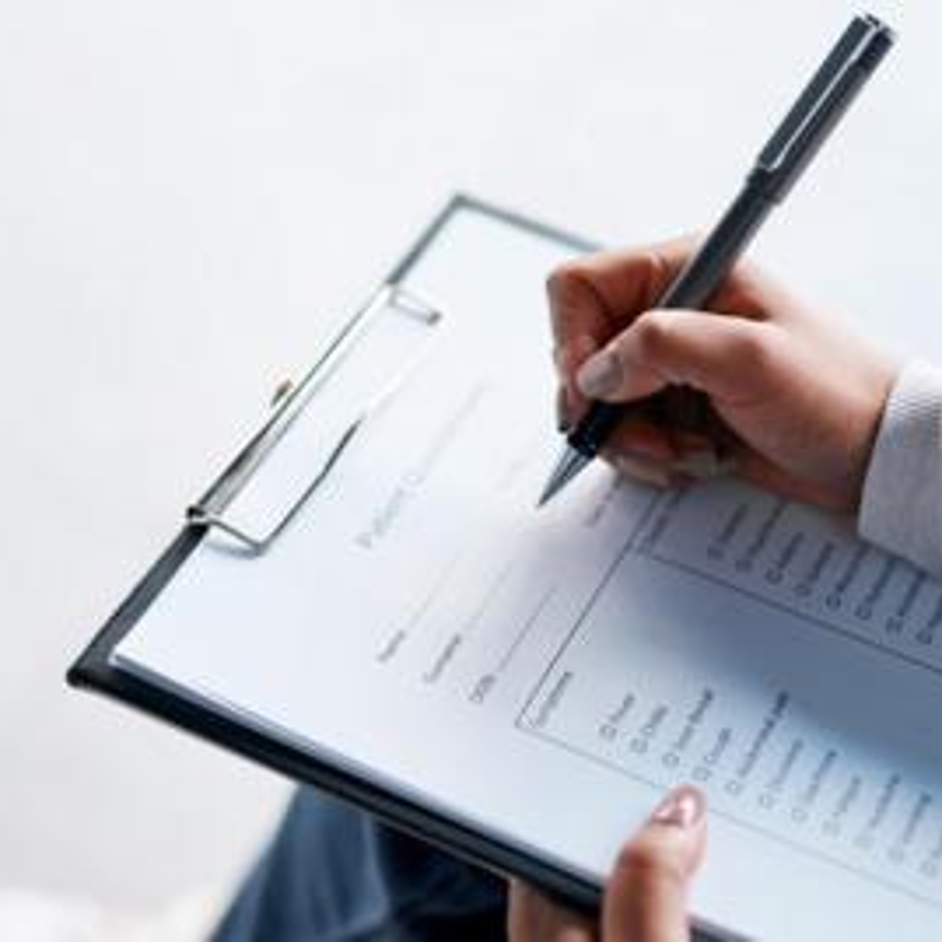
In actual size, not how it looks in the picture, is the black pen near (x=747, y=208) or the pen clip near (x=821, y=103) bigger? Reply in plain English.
The black pen.
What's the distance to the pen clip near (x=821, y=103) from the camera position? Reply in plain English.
About 720 mm.
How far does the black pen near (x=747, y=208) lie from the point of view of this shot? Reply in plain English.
It's about 728 mm away.
